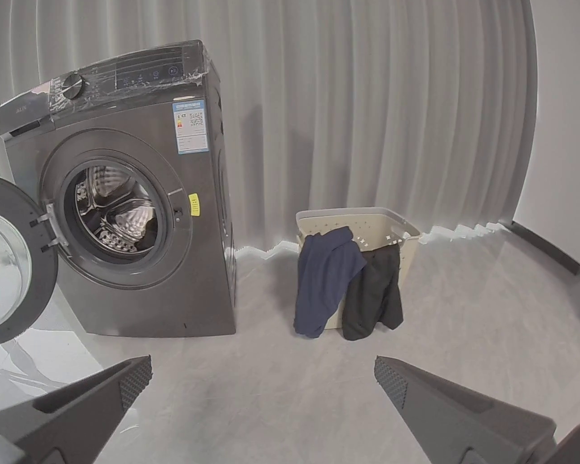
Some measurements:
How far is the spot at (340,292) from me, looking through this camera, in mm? About 626 millimetres.
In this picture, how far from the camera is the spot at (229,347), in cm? About 70.8 centimetres.
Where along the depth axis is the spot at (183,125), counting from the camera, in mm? About 441 millimetres.
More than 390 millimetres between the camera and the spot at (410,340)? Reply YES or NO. YES.
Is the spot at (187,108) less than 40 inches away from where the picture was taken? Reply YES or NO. YES.
